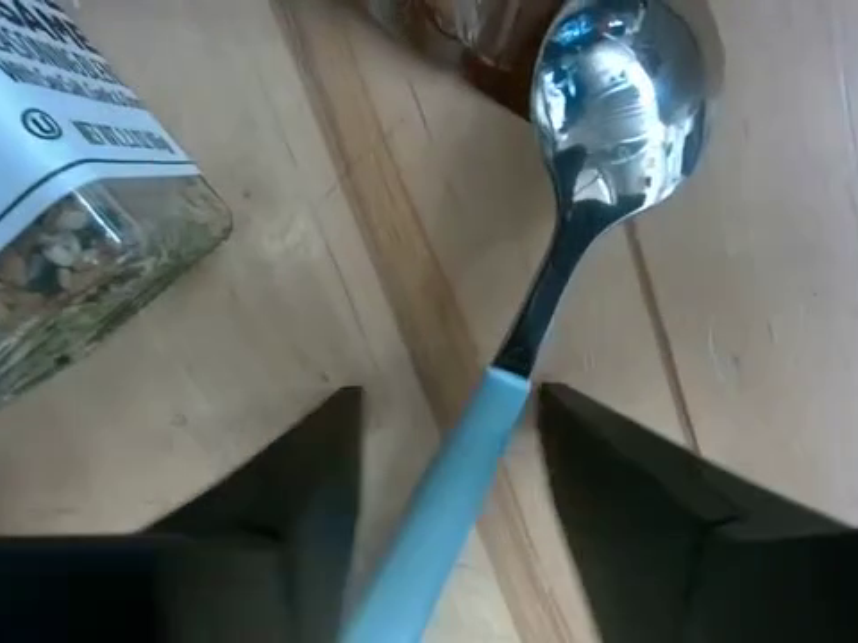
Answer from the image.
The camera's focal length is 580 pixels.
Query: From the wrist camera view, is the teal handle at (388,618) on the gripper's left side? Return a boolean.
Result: True
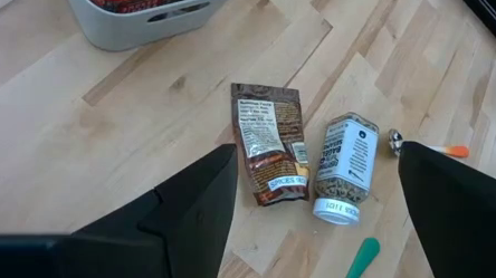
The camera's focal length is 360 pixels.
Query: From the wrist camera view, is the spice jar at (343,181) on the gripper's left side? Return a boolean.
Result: False
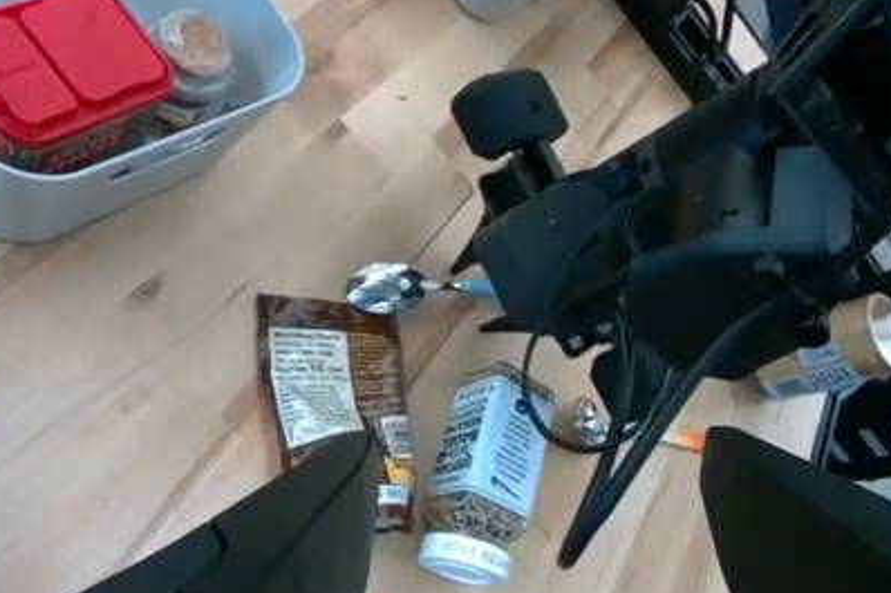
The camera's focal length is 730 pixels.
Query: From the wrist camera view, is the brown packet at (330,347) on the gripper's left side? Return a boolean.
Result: True
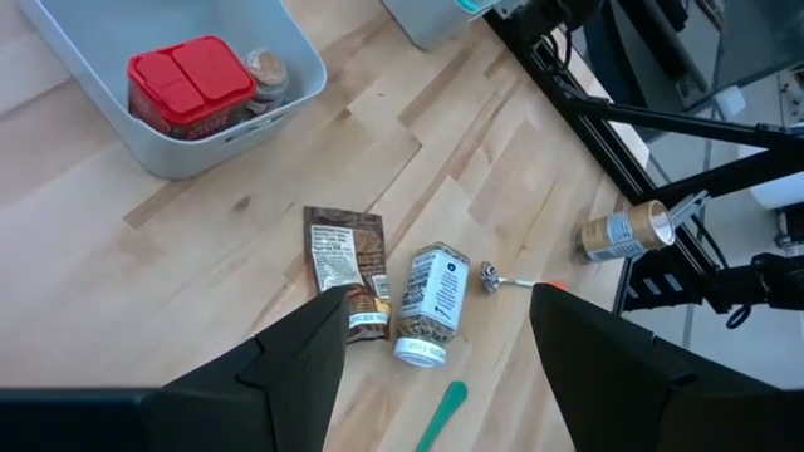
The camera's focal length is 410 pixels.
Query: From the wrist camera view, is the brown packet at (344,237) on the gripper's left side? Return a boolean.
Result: True
